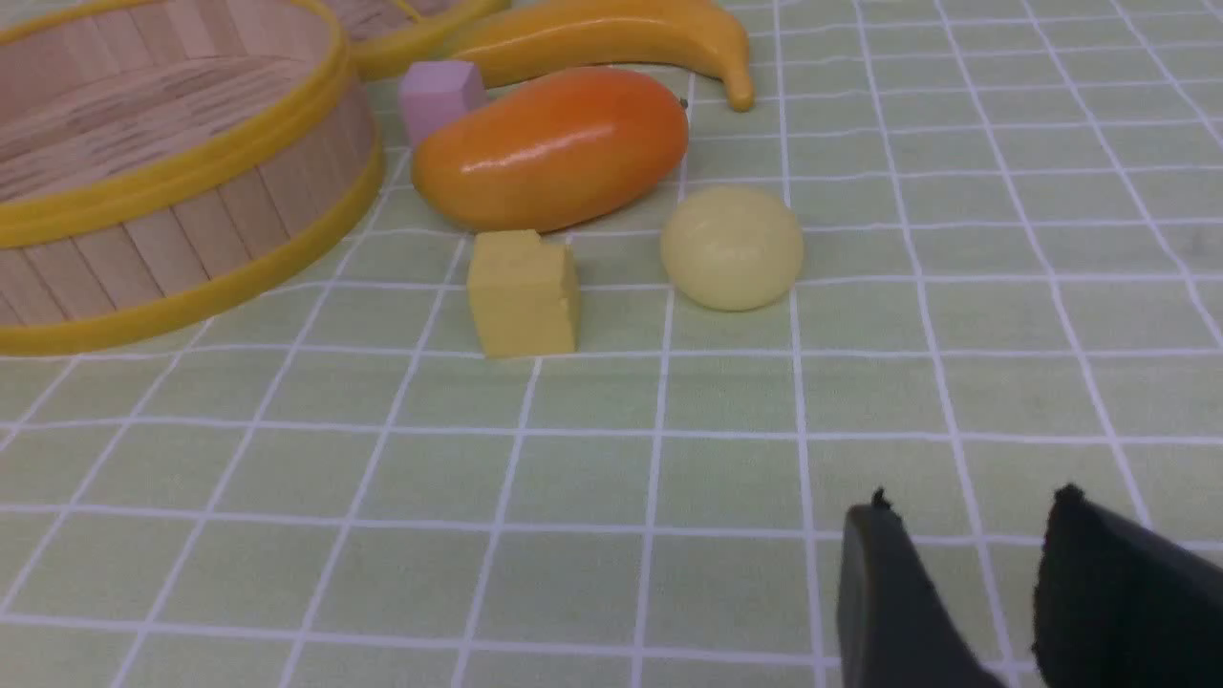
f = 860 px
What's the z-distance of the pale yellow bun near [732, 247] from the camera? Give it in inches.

12.7

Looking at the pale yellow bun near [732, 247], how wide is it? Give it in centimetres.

5.4

